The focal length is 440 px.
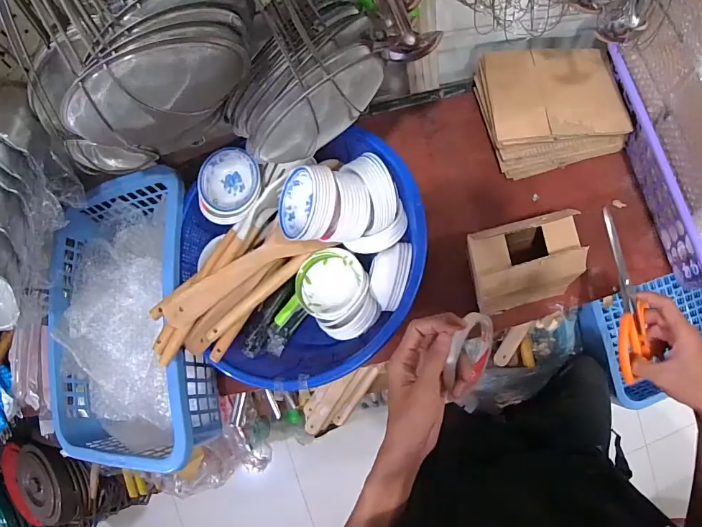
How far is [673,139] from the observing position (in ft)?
1.468

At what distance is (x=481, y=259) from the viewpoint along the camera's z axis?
50.1 centimetres

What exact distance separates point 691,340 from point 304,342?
0.485 m

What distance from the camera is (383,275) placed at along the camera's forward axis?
0.533m

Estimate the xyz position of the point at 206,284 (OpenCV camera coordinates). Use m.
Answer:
(-0.174, 0.026, 0.508)

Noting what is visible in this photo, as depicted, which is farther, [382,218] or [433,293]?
[433,293]

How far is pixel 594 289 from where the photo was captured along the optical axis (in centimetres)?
57.5

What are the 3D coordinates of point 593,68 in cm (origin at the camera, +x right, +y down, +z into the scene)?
(35.1, -29.7, 54.4)

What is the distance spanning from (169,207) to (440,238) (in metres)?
0.408

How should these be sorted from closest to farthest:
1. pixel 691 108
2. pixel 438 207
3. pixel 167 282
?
1. pixel 691 108
2. pixel 167 282
3. pixel 438 207

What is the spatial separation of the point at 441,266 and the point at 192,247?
0.385m

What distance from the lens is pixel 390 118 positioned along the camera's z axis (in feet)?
2.349

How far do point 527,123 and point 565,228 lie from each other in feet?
0.565

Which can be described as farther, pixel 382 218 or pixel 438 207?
pixel 438 207

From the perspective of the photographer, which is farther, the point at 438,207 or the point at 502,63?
the point at 438,207

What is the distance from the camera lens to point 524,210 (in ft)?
2.070

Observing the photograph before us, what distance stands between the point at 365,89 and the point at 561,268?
0.289m

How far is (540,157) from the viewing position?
599mm

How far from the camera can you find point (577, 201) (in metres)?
0.602

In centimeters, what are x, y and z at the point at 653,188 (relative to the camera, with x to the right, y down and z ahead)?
(44.1, -11.0, 53.6)

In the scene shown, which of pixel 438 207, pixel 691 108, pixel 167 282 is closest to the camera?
pixel 691 108

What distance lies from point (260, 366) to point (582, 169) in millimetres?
559

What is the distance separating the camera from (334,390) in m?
0.978
